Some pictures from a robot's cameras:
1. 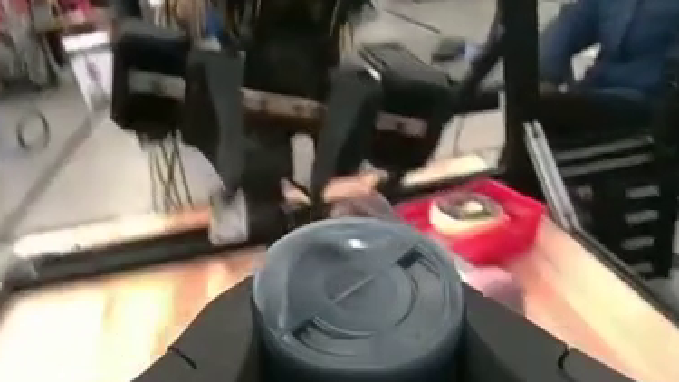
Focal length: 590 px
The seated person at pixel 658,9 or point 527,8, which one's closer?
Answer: Point 527,8 is the nearer one.
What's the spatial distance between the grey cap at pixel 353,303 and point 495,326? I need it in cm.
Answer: About 2.0 cm, straight-line.
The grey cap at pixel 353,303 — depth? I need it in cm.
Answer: It's 8.6 cm away.
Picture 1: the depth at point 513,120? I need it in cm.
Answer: 80.0 cm from the camera.
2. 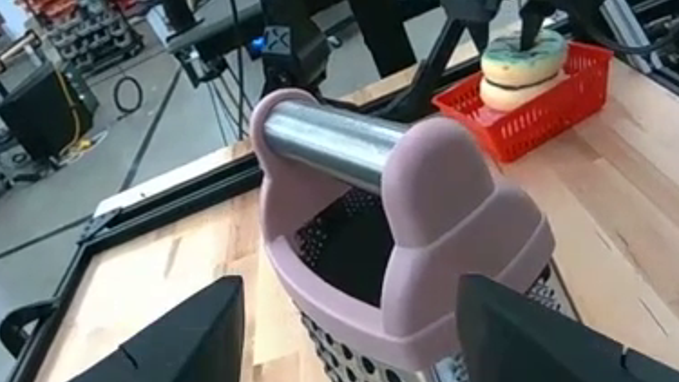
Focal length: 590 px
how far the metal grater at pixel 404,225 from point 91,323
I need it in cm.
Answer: It comes to 59.2 cm.
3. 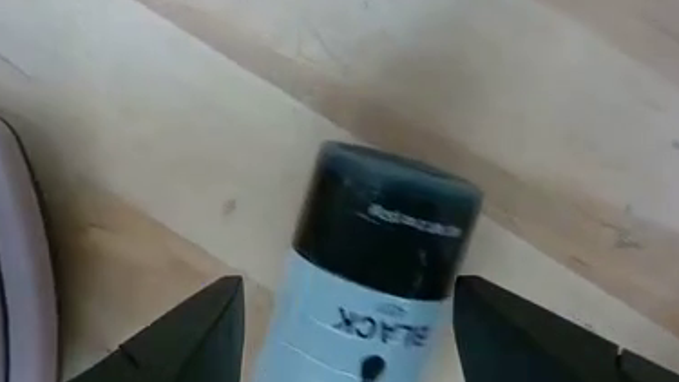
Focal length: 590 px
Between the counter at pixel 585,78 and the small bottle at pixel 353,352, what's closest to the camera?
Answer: The small bottle is nearer.
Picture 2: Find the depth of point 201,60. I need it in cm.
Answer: About 113.1 cm.
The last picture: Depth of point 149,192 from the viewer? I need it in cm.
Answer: Maybe 13.8 cm.
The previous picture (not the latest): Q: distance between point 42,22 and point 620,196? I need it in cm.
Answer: It comes to 557.8 cm.
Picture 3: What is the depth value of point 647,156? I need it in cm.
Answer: About 13.1 cm from the camera.
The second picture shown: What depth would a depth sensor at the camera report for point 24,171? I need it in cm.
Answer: Roughly 434.6 cm from the viewpoint.
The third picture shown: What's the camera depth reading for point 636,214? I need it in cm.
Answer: Around 13.3 cm.
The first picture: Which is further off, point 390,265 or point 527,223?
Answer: Point 527,223, I'd say.
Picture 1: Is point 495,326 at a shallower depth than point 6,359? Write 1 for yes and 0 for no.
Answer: 1
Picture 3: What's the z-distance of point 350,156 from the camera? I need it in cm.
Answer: Close to 11.0 cm.
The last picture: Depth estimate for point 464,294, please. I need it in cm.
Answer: I'd say 10.4 cm.
